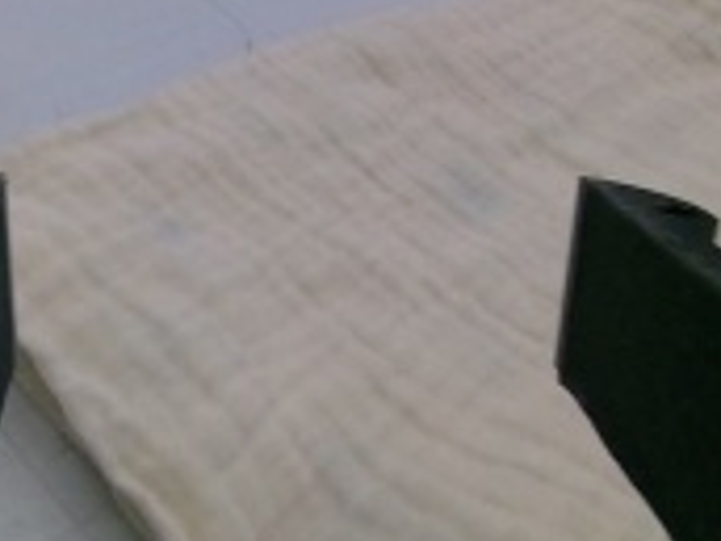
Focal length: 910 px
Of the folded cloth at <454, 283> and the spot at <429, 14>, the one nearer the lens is the folded cloth at <454, 283>.
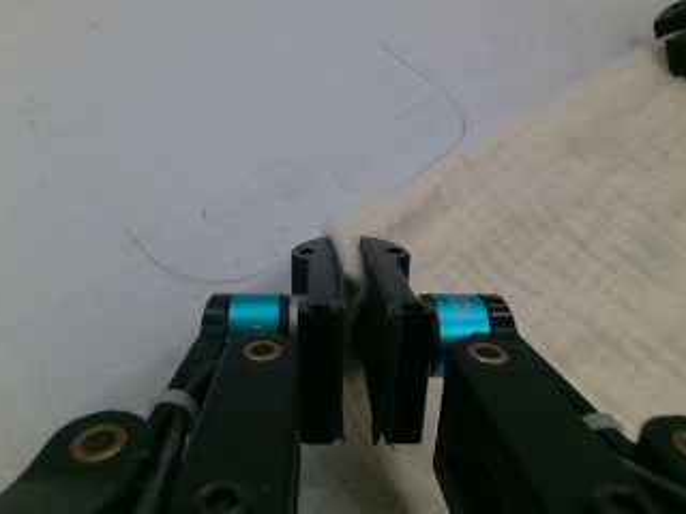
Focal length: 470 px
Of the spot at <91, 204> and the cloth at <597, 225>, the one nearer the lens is the spot at <91, 204>.
